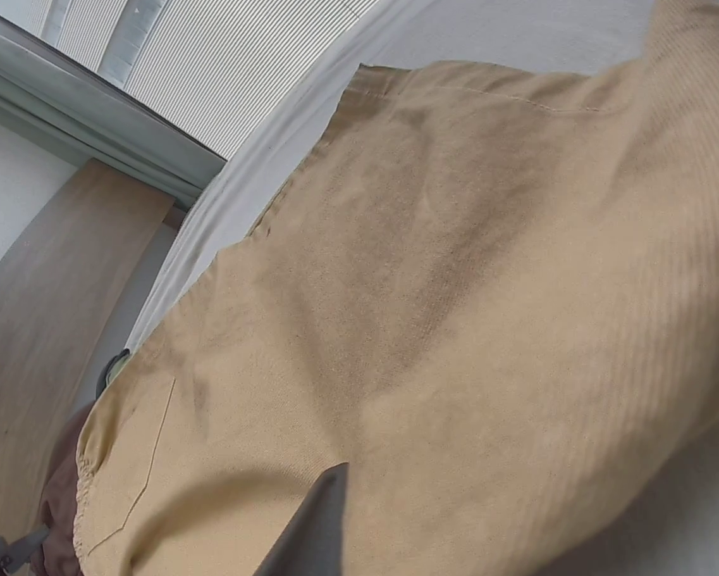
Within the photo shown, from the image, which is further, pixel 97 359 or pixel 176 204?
pixel 176 204

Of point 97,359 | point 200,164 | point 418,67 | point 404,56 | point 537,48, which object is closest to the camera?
point 537,48

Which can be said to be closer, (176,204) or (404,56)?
(404,56)

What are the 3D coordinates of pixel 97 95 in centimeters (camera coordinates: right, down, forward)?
(-89.5, -66.9, 83.6)

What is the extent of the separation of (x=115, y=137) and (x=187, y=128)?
0.879 ft

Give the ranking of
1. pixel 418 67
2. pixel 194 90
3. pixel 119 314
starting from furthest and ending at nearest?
1. pixel 194 90
2. pixel 119 314
3. pixel 418 67

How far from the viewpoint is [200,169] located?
111.5 centimetres

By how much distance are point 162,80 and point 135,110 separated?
14.4 cm

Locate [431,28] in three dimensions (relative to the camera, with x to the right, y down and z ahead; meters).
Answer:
(0.059, -0.210, 0.222)

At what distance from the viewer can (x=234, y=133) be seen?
1096mm

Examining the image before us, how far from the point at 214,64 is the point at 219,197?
658 mm

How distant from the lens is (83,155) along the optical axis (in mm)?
962

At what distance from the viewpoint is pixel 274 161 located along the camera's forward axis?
0.369m

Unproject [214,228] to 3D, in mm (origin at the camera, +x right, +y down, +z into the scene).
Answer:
(-221, -91, 470)

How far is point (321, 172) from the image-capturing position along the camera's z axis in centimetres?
23.1

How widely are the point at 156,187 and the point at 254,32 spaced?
67.6 cm

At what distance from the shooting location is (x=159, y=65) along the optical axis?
89.2 cm

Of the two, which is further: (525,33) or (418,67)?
(418,67)

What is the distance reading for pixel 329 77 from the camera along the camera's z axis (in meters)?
0.415

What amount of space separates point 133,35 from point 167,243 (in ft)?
2.493

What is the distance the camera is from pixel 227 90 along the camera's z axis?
985 mm

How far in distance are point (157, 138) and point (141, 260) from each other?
1.446ft

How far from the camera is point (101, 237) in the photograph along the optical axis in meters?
0.915
